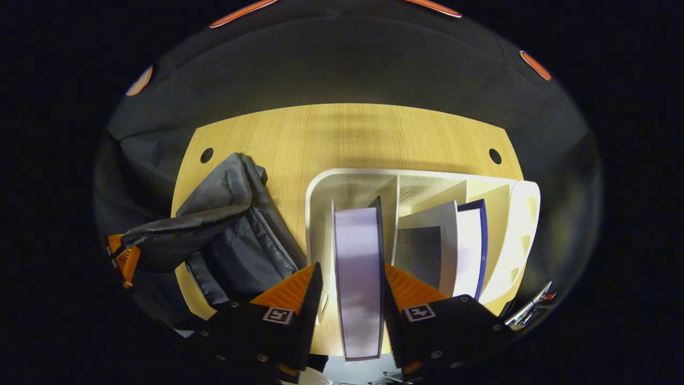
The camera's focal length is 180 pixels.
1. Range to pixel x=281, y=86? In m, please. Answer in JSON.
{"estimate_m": 0.308}
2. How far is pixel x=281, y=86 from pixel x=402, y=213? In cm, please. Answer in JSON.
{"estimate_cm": 42.6}
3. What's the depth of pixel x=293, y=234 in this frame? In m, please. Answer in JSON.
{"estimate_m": 0.325}
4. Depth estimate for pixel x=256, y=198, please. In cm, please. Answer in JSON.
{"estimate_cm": 31.1}
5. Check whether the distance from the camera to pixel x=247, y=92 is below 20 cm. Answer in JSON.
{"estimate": false}
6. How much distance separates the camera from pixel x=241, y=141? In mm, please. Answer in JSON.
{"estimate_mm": 395}
